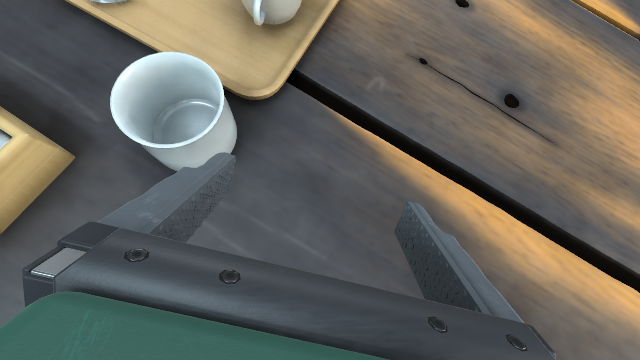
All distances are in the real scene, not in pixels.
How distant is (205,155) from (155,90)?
0.079 m

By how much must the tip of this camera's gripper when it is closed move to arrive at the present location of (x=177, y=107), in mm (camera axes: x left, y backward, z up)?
(146, -112, 85)

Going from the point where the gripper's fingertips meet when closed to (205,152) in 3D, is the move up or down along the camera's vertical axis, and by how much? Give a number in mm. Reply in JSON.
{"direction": "up", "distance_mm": 33}

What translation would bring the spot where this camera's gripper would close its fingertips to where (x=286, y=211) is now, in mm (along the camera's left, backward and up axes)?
(33, -107, -22)

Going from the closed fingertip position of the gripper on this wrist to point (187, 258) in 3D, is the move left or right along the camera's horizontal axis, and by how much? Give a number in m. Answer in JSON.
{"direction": "left", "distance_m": 0.030}

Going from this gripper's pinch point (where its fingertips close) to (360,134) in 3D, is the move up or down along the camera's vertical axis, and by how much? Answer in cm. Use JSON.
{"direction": "up", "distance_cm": 6.1}

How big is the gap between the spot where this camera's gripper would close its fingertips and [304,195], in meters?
0.115

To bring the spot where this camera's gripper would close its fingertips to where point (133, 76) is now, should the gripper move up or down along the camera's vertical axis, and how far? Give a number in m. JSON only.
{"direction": "up", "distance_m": 0.093}

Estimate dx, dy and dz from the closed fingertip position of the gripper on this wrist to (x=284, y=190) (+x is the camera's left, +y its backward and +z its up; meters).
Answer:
(0.036, -0.112, -0.001)

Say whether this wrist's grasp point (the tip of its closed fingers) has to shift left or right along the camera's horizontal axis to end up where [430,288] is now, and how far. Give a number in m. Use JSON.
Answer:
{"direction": "right", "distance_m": 0.052}

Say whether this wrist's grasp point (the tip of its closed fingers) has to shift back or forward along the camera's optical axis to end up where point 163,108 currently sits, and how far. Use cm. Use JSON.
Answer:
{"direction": "forward", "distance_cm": 10.4}

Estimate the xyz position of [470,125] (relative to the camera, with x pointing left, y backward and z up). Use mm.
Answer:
(-181, -346, 65)

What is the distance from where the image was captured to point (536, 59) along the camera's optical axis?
0.385 meters

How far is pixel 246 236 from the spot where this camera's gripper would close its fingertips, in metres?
0.127

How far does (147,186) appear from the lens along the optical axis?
28.1cm

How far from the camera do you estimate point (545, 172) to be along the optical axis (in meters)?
0.344

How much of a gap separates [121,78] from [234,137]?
9.9 centimetres

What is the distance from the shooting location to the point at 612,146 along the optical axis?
366mm

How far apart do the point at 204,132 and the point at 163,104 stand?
100 mm

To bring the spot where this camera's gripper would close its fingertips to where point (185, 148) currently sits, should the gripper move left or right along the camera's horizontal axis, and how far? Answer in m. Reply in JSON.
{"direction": "left", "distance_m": 0.105}
